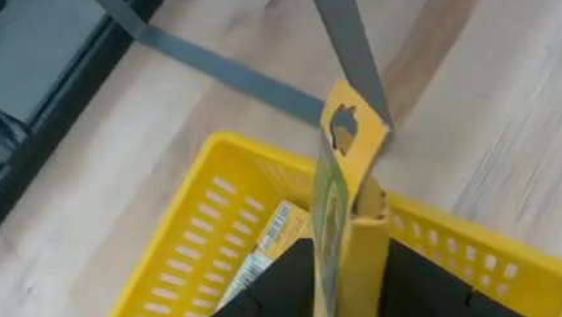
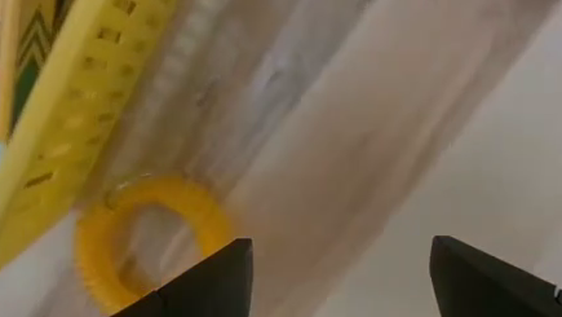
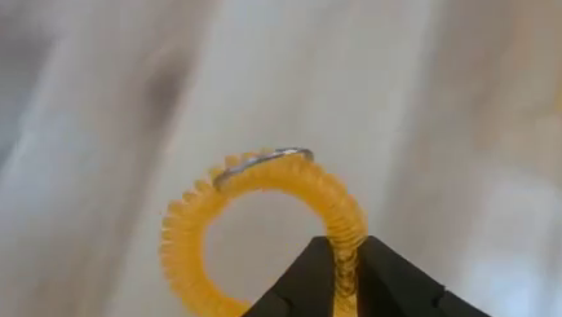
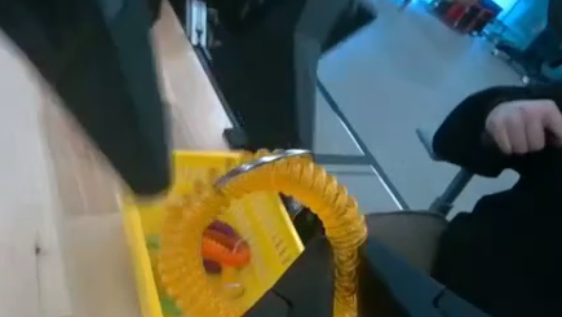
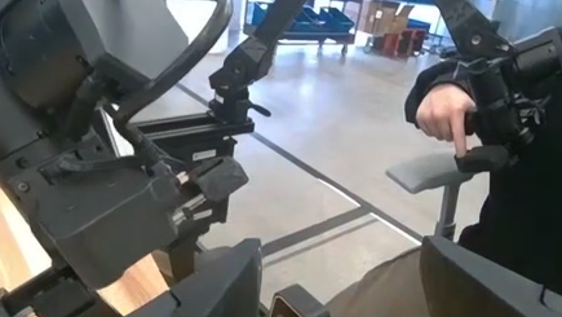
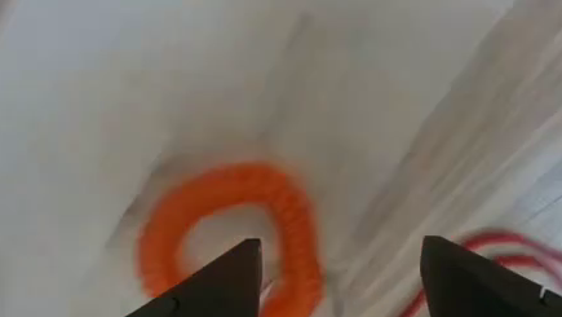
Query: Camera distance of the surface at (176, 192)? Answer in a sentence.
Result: The surface at (176, 192) has a depth from the camera of 4 inches.
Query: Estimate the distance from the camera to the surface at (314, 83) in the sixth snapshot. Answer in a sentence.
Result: From the lens, the surface at (314, 83) in the sixth snapshot is about 4 inches away.
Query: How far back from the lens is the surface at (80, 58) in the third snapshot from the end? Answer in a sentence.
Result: The surface at (80, 58) in the third snapshot from the end lies at roughly 4 inches from the camera.
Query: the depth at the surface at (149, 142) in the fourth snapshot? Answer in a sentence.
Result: The surface at (149, 142) in the fourth snapshot lies at roughly 4 inches from the camera.
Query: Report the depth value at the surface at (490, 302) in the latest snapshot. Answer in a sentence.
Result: Measured from the camera, the surface at (490, 302) in the latest snapshot is 3 inches away.
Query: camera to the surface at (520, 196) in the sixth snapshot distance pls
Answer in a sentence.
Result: Measured from the camera, the surface at (520, 196) in the sixth snapshot is 4 inches away.
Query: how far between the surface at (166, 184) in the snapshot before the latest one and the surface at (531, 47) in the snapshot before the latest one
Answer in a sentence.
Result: The surface at (531, 47) in the snapshot before the latest one lies at a distance from the surface at (166, 184) in the snapshot before the latest one of about 18 inches.
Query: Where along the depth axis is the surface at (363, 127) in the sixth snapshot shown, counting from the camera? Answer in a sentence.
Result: The surface at (363, 127) in the sixth snapshot shown is at a depth of 4 inches.
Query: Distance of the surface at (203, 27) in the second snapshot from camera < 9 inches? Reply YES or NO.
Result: YES.
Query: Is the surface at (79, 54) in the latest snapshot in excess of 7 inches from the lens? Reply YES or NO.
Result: NO.
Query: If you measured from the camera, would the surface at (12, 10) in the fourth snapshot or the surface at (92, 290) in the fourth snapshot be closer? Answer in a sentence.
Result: Of the surface at (12, 10) in the fourth snapshot and the surface at (92, 290) in the fourth snapshot, the shallower in depth is the surface at (12, 10) in the fourth snapshot.
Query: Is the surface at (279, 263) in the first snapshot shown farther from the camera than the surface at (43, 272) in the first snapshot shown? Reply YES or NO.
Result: NO.
